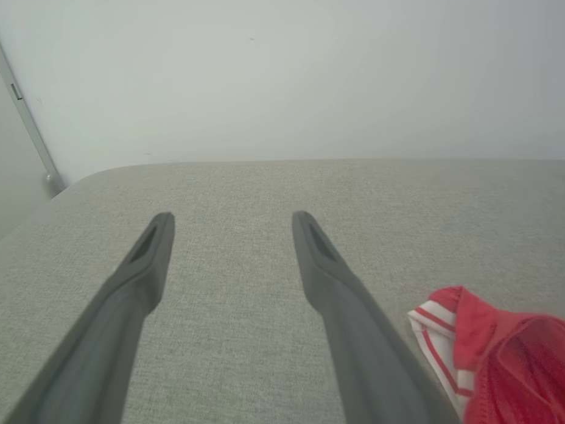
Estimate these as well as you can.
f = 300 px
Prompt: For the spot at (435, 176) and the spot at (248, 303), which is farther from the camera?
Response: The spot at (435, 176)

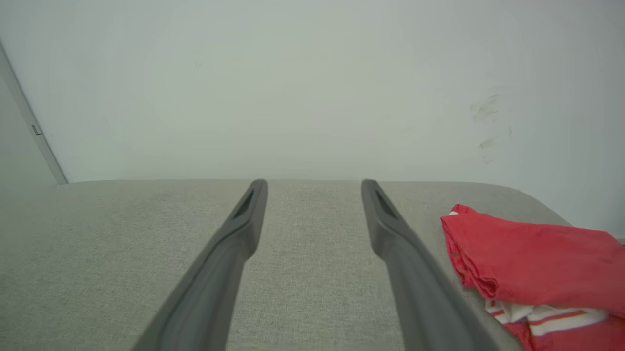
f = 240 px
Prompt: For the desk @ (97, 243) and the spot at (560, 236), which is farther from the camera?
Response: The desk @ (97, 243)

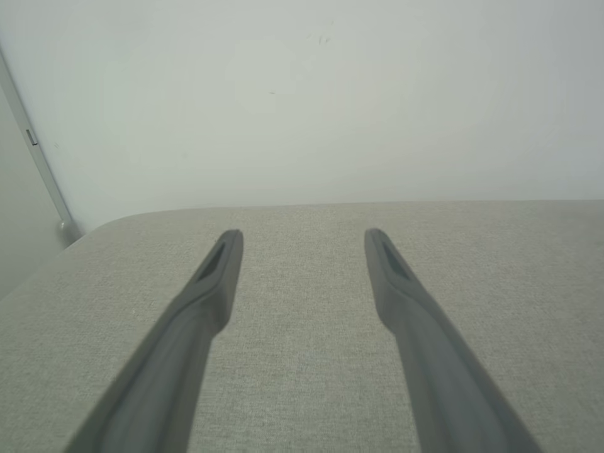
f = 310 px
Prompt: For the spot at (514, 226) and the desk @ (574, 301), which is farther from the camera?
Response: The spot at (514, 226)

